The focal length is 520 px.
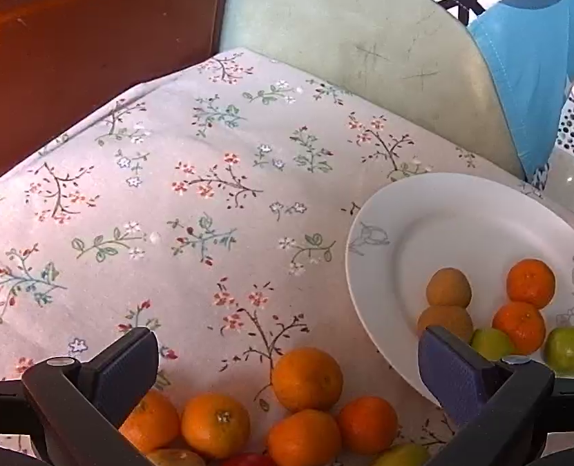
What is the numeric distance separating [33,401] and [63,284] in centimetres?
20.3

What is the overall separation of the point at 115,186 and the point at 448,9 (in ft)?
0.914

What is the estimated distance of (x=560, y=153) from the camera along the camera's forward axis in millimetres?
1182

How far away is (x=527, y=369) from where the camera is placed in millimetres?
99

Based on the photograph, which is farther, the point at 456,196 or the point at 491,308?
the point at 456,196

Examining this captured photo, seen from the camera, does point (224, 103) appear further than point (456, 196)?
Yes

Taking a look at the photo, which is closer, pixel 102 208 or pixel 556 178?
pixel 102 208

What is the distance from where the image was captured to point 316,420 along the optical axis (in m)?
0.213

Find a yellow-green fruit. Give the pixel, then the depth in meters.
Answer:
(400, 462), 0.212 meters

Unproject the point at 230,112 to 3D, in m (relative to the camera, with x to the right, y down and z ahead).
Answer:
(-0.045, -0.096, 0.402)

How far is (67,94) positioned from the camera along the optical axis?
342 mm

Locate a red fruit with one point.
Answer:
(249, 464)

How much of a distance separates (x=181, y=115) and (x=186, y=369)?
0.693 feet

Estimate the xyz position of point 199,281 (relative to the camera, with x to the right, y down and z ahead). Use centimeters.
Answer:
(-4.9, 2.8, 29.0)

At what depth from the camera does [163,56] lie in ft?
1.363

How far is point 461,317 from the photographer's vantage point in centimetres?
26.5

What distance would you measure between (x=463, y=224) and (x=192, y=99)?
0.233 metres

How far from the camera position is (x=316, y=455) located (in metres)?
0.206

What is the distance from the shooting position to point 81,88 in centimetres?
35.2
